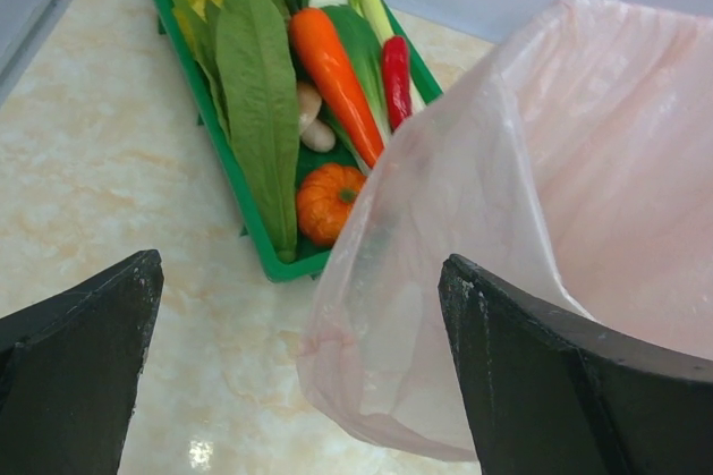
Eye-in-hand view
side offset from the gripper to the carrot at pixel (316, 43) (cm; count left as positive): -1.8
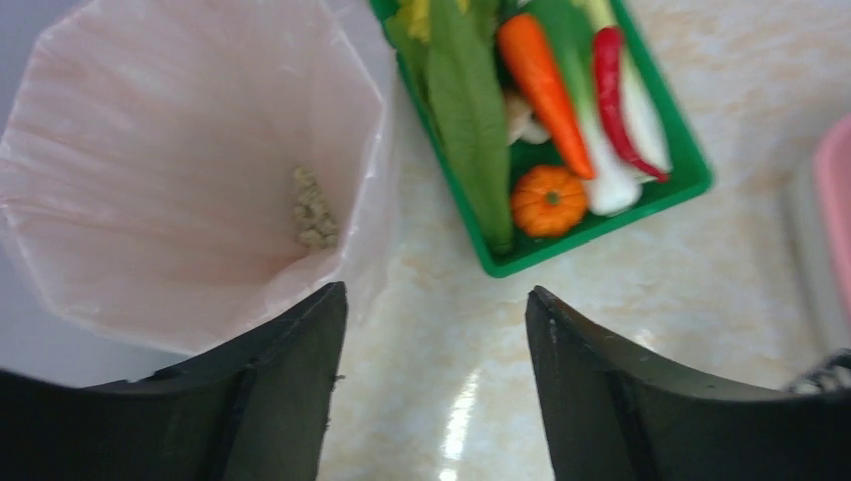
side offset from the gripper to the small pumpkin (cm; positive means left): -11.8
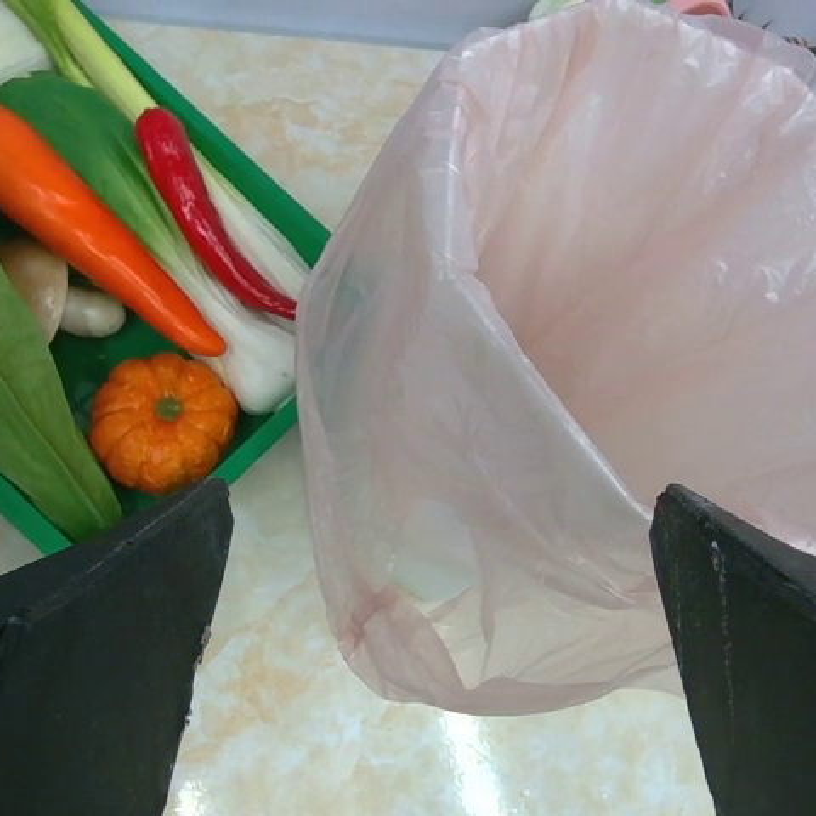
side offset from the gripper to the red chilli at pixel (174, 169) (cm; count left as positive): +14.8
